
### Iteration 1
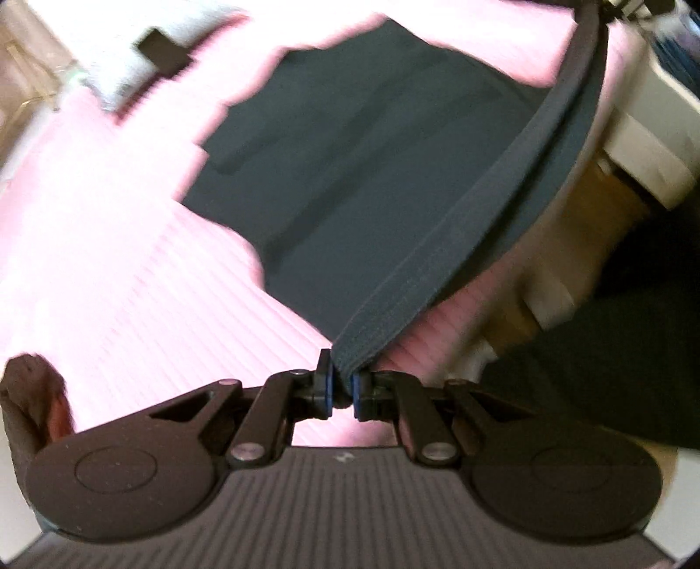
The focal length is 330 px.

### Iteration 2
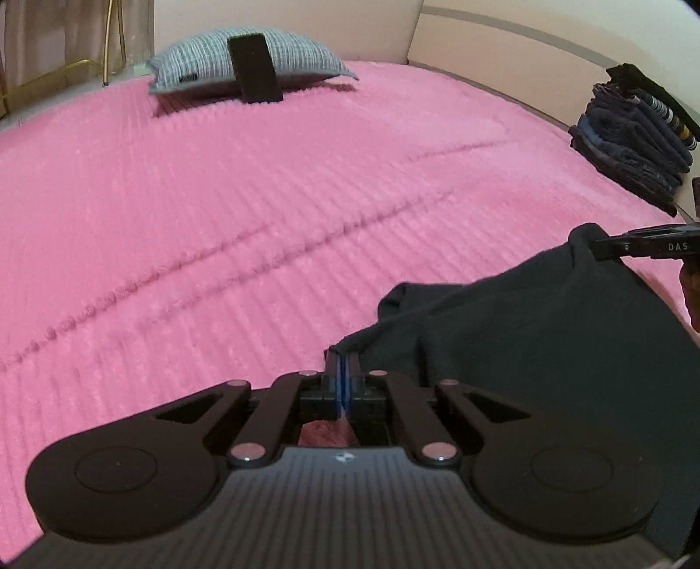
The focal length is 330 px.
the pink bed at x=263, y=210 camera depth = 0.275 meters
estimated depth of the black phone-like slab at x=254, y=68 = 0.517 meters
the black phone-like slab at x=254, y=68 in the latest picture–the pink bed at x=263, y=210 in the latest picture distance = 0.438 meters
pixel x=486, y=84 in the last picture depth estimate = 1.112 meters
